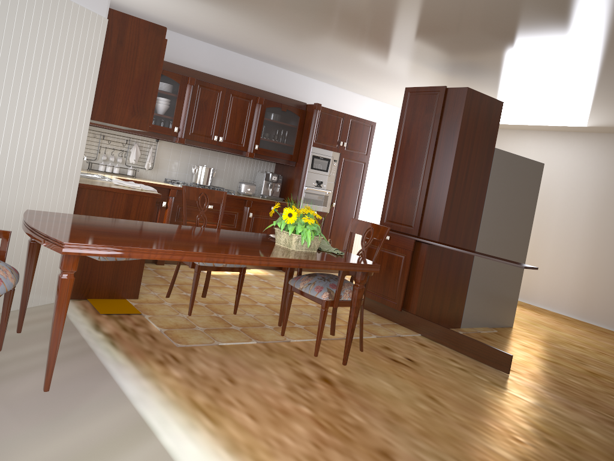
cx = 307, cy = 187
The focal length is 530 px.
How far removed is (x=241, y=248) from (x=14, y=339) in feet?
4.70

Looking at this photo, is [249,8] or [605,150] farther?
[605,150]

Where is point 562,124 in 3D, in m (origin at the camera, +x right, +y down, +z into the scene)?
(3.33, -0.83, 6.90)

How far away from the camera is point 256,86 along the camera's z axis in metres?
6.48

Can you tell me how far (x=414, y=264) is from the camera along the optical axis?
4.72m

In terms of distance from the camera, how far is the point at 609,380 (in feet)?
13.9

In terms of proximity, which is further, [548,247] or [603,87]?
[548,247]

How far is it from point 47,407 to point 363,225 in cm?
190

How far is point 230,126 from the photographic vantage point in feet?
19.1

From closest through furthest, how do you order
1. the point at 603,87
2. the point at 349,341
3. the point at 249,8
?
1. the point at 349,341
2. the point at 249,8
3. the point at 603,87

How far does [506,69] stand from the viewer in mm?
4839

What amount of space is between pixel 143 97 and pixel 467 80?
3.34 meters

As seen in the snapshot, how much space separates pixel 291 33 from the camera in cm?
498

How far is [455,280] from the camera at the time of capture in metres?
4.91

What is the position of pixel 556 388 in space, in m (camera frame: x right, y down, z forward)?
(1.78, 1.42, 3.78)

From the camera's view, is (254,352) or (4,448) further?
(254,352)

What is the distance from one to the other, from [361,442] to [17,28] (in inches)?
111

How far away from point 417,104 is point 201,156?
2557 mm

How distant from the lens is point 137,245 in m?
2.03

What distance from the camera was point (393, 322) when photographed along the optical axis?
4.80m

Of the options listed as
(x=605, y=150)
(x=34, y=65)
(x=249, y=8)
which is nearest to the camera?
(x=34, y=65)

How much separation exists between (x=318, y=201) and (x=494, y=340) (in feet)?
8.59

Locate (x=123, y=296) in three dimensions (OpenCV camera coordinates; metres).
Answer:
(-1.36, 0.81, 3.93)
